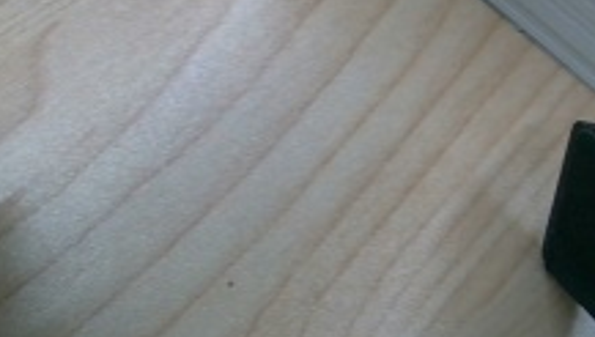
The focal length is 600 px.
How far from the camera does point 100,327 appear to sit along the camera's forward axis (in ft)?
0.29

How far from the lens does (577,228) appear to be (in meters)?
0.09

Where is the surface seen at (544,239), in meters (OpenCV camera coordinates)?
(0.040, 0.012, 0.104)

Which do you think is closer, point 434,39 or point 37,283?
point 37,283

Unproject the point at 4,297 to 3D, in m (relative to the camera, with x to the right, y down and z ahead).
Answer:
(-0.046, 0.020, 0.087)

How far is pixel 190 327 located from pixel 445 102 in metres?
0.06

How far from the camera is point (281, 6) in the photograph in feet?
0.37

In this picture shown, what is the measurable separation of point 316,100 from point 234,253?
0.03 meters

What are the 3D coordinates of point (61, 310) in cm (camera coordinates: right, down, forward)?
(-3.7, 2.2, 8.8)

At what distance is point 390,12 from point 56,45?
0.208ft

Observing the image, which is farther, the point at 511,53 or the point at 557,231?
the point at 511,53

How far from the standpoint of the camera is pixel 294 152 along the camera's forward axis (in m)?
0.10

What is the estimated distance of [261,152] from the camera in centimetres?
10.2

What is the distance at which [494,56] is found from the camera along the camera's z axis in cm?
11.6

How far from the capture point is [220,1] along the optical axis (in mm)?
113

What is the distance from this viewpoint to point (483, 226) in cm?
10.3

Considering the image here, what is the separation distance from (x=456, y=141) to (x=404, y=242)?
0.84 inches

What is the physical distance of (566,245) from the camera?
0.09m

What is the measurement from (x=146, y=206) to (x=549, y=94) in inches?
2.96

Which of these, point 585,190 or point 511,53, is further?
point 511,53

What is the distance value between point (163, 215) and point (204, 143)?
14 mm
